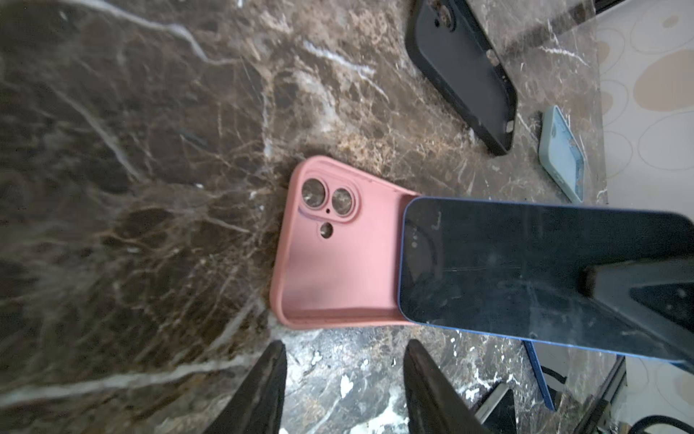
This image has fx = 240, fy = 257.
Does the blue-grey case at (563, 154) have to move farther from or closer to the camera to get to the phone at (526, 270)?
closer

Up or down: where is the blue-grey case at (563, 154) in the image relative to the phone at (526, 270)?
up

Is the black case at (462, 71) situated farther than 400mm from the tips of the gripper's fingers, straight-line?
no

